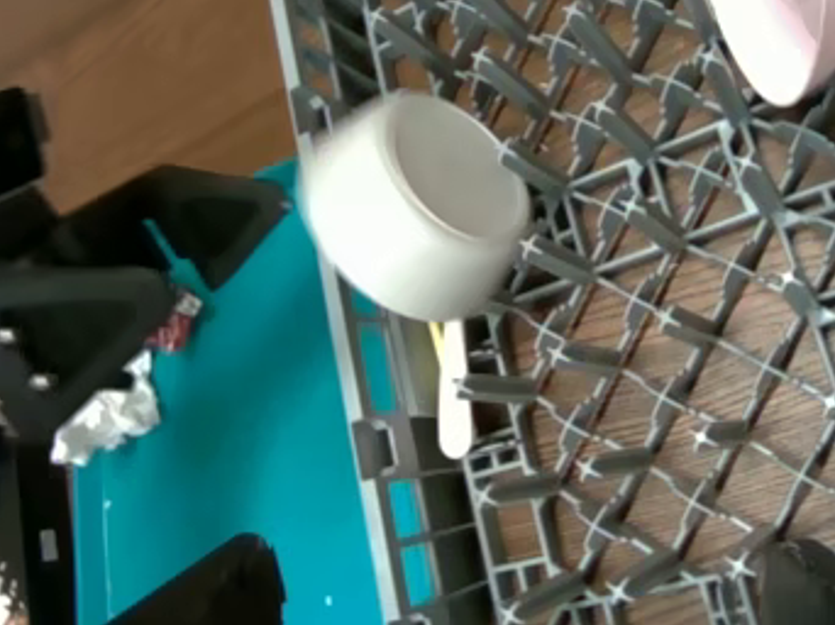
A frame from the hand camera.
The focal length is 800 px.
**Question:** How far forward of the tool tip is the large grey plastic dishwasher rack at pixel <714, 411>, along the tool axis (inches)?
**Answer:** 10.9

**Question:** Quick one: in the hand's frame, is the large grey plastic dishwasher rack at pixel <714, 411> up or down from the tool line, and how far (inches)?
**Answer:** down by 6.2

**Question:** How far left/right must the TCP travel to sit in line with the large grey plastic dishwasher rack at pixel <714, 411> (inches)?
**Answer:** right by 3.9

